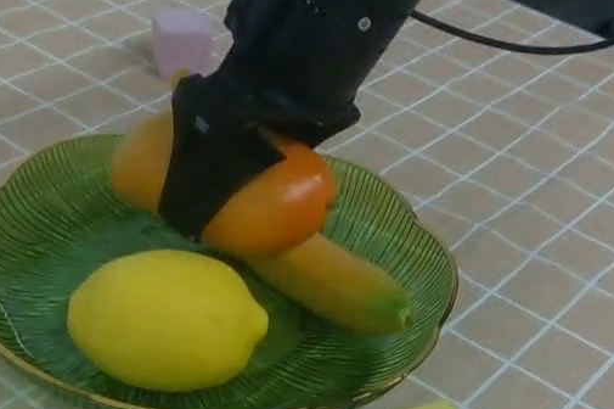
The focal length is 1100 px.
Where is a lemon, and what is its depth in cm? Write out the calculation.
Position in the image: (168, 318)
Edge pixels: (67, 320), (268, 320)
Span in the image = 268 - 67 = 201 px
Physical span ≈ 9.1 cm
Depth = focal length × physical span / span in the image = 1100 × 9.1 / 201 = 49.8 cm
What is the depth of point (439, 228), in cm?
66.4
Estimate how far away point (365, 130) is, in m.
0.75
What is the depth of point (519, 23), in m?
0.92
